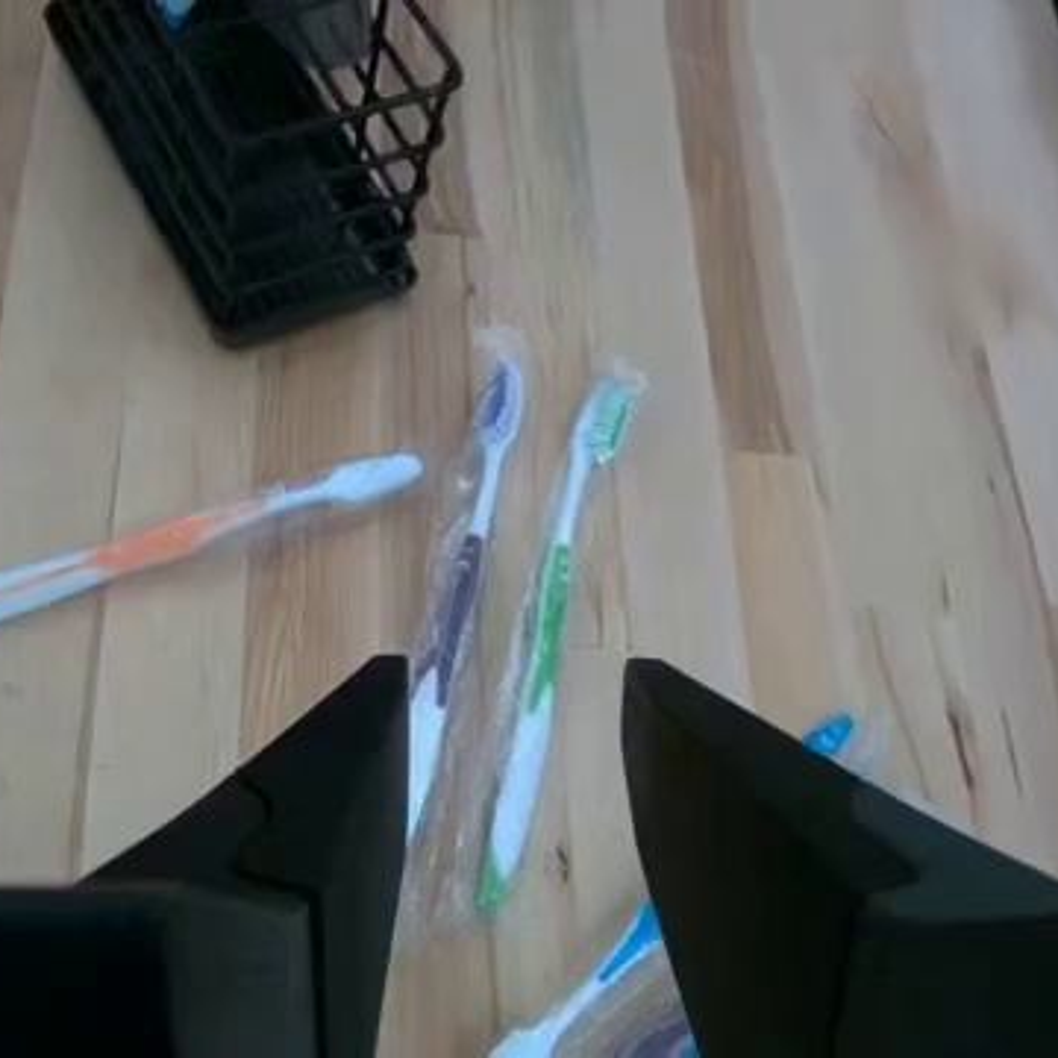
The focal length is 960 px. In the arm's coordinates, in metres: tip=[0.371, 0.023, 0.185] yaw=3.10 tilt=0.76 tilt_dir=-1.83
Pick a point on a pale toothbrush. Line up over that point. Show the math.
Pale toothbrush: pixel (501, 409)
Where the gripper would land: (334, 829)
Offset right in the picture ≈ 0.053 m
Offset up in the picture ≈ 0.143 m
Picture right, in the arm's axes = (cos(yaw), sin(yaw)) = (cos(3.10), sin(3.10)) = (-0.999, 0.042)
Picture up, in the arm's axes = (-sin(yaw), cos(yaw)) = (-0.042, -0.999)
Move = offset right * picture right + offset up * picture up = 0.053 * (-0.999, 0.042) + 0.143 * (-0.042, -0.999) = (-0.059, -0.141) m
Goal = tip + move = (0.371, 0.023) + (-0.059, -0.141) = (0.312, -0.118) m
Distance to move = sqrt((-0.059)^2 + (-0.141)^2) = 0.153 m
Already lined up (within 0.02 m)? 0.153 >= 0.02, so no
